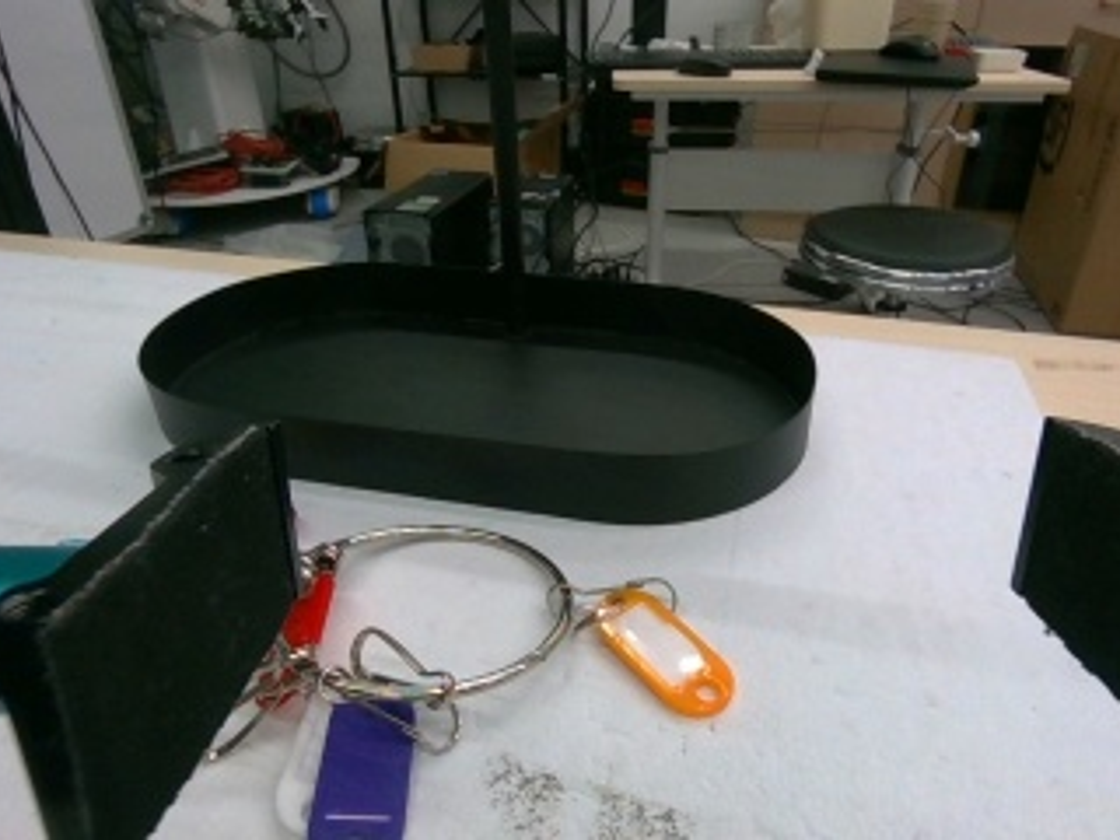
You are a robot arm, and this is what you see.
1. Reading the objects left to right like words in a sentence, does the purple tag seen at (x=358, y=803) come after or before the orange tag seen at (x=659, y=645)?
before
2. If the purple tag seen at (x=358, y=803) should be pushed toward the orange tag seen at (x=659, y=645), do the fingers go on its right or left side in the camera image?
left
